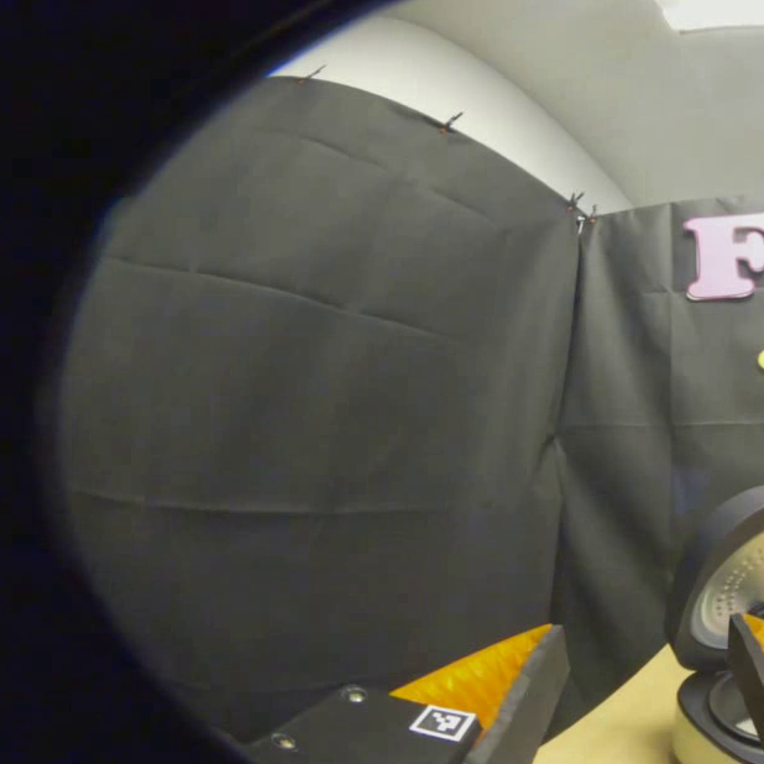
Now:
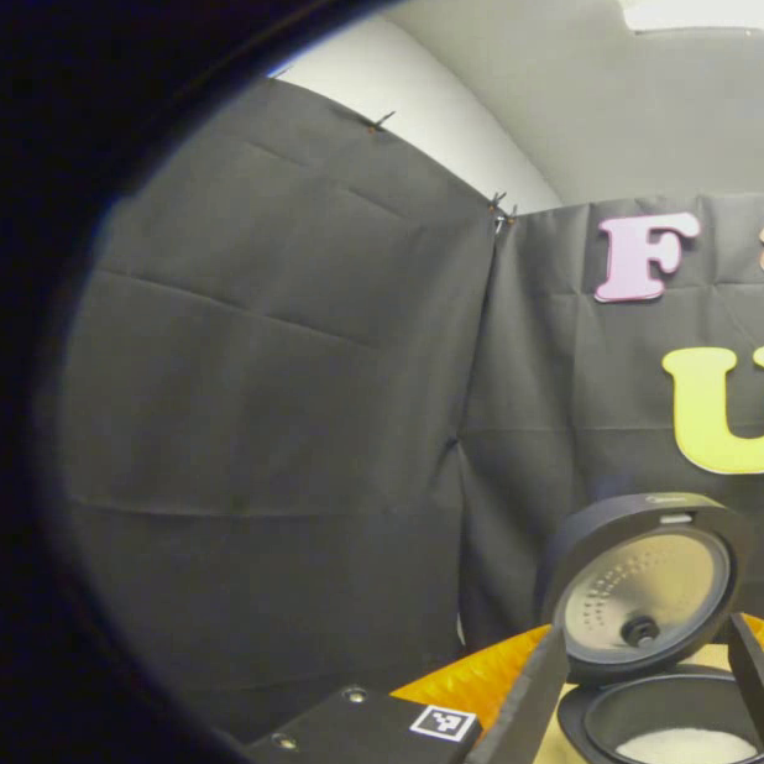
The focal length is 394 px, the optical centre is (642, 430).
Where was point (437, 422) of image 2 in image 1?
[535, 418]
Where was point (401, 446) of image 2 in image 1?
[501, 442]
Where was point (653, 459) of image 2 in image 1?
[751, 453]
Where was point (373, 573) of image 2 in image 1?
[470, 565]
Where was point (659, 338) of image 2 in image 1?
[753, 335]
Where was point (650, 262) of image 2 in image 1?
[739, 261]
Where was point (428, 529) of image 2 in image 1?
[526, 523]
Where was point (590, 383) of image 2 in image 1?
[689, 380]
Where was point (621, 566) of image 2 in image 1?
[758, 553]
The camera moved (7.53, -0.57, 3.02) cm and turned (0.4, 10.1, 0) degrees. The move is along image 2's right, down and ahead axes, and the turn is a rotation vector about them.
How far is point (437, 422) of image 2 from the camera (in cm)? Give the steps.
In image 1: (535, 418)
Lens distortion: too large to triangulate
Estimated depth ≈ 94.9 cm
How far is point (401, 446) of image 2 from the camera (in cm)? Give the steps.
In image 1: (501, 442)
Lens distortion: too large to triangulate
Estimated depth ≈ 83.0 cm
